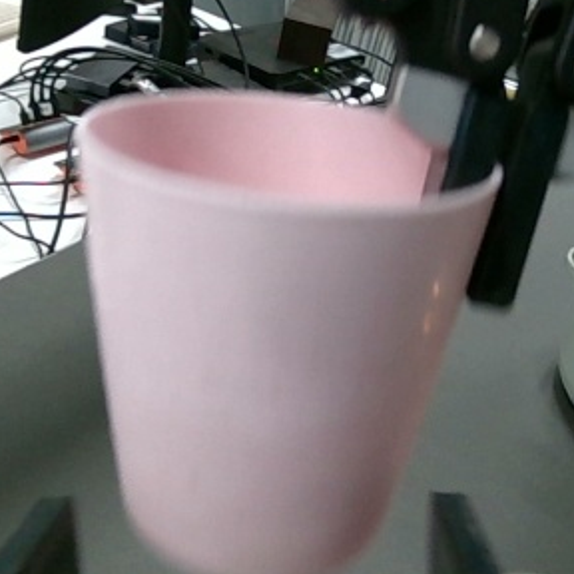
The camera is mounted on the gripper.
### How long is the cup? Use millimeters.
110

### I'm wondering whether the cup is less wide than 30 millimetres. Answer yes or no.
no

